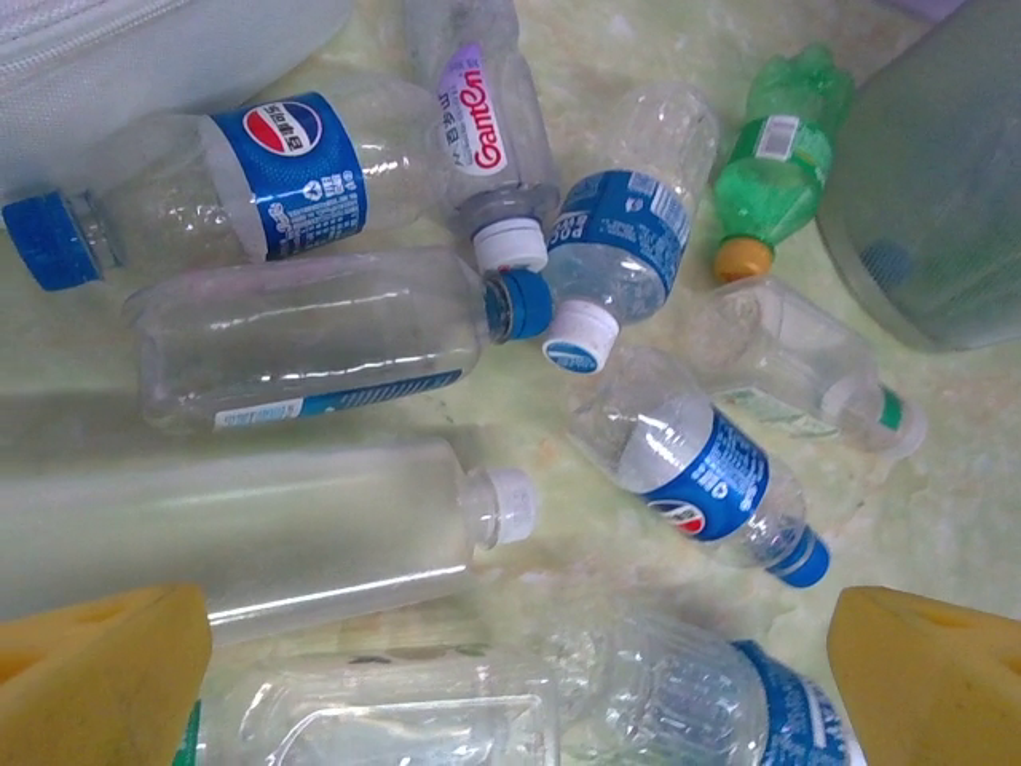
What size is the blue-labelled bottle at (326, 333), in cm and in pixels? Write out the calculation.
Real span ≈ 15.7 cm
Endpoints: (139, 360), (550, 301)
Span in the image = √((550 − 139)² + (360 − 301)²) = 415 px
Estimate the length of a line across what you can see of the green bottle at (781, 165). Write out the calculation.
Real span ≈ 5.5 cm
Endpoints: (734, 150), (824, 180)
Span in the image = √((824 − 734)² + (180 − 150)²) = 95 px
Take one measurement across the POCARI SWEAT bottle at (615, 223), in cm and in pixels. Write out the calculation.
Real span ≈ 6.1 cm
Endpoints: (562, 206), (685, 247)
Span in the image = √((685 − 562)² + (247 − 206)²) = 130 px
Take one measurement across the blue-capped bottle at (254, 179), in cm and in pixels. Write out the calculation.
Real span ≈ 14.9 cm
Endpoints: (10, 231), (434, 142)
Span in the image = √((434 − 10)² + (231 − 142)²) = 433 px
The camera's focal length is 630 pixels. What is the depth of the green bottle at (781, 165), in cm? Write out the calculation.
Distance from the camera = focal length × real span / span in the image = 630 × 5.5 / 95 = 36.5 cm
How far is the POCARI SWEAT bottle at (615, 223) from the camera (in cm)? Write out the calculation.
Distance from the camera = focal length × real span / span in the image = 630 × 6.1 / 130 = 29.6 cm
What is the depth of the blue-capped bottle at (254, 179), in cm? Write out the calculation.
Distance from the camera = focal length × real span / span in the image = 630 × 14.9 / 433 = 21.7 cm
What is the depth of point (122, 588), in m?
0.173
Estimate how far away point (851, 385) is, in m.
0.329
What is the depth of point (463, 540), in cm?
21.9
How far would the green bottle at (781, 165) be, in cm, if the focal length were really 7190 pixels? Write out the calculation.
Distance from the camera = focal length × real span / span in the image = 7190 × 5.5 / 95 = 416.3 cm
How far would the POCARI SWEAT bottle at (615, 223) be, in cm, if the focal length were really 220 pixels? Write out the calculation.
Distance from the camera = focal length × real span / span in the image = 220 × 6.1 / 130 = 10.3 cm
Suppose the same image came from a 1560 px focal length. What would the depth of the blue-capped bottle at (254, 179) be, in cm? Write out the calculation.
Distance from the camera = focal length × real span / span in the image = 1560 × 14.9 / 433 = 53.7 cm
